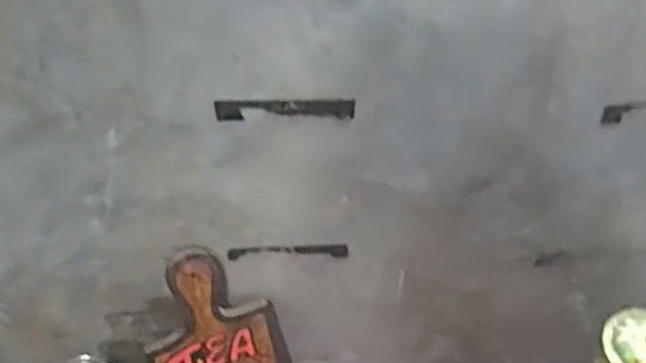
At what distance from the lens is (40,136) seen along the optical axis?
62.7 cm

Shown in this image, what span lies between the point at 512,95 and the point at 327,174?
18.3 cm

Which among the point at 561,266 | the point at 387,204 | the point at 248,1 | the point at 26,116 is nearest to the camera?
the point at 248,1

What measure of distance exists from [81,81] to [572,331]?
0.612m

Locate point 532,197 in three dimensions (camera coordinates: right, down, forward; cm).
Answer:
(21.1, 1.7, 71.5)

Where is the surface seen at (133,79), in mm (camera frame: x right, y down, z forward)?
(-161, -87, 595)

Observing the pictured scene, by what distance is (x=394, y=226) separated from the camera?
28.36 inches

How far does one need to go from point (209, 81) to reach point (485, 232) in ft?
1.110

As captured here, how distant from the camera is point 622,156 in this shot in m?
0.675

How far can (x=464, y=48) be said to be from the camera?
0.578 metres

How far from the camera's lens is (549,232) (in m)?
0.747

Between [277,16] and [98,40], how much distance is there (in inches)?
5.92

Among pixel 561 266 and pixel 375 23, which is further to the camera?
pixel 561 266

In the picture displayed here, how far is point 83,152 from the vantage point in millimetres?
640

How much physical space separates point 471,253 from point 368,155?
0.193 m

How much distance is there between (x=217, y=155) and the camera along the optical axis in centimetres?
64.7

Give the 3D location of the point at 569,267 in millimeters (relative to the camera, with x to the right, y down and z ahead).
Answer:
(270, 95, 779)

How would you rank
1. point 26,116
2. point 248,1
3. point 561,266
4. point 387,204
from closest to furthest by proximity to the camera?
1. point 248,1
2. point 26,116
3. point 387,204
4. point 561,266

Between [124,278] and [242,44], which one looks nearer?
[242,44]

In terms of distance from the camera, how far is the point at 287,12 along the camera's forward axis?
21.67 inches

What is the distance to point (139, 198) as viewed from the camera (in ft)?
2.229

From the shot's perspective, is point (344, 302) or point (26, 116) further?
point (344, 302)

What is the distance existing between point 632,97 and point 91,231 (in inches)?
20.61
